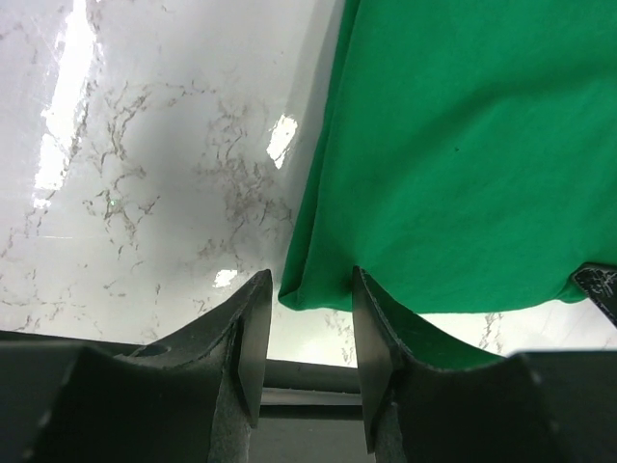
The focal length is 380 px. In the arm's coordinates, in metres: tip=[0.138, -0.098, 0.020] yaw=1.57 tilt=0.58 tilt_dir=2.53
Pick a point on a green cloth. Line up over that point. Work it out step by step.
Green cloth: at (464, 176)
Where the gripper would land: (304, 272)
Error right in the picture ≈ 0.073 m
Error up in the picture ≈ 0.033 m
Picture right, in the arm's axes = (cos(yaw), sin(yaw)) = (cos(1.57), sin(1.57)) = (0.001, 1.000)
Picture up, in the arm's axes = (-sin(yaw), cos(yaw)) = (-1.000, 0.001)
Move = error right × picture right + error up × picture up = 0.073 × (0.001, 1.000) + 0.033 × (-1.000, 0.001) = (-0.033, 0.073) m
Goal = tip + move = (0.138, -0.098) + (-0.033, 0.073) = (0.105, -0.025) m
Distance to move = √((-0.033)² + 0.073²) = 0.080 m
Lined up before the move (within 0.02 m)? 0.080 ≥ 0.02, so no
